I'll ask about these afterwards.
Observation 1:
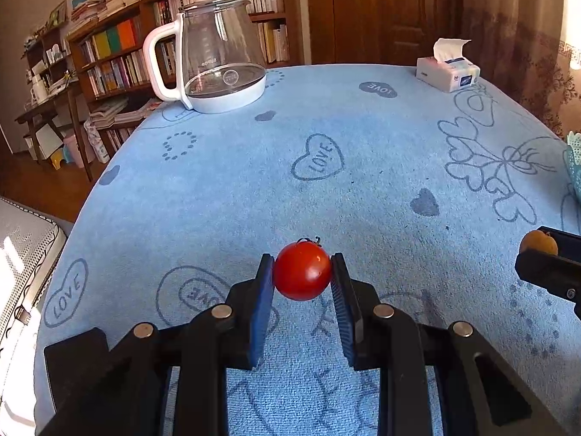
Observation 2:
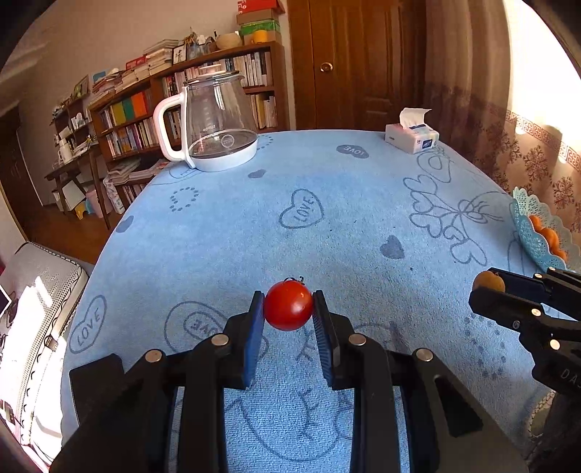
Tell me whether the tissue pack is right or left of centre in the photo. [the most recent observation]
right
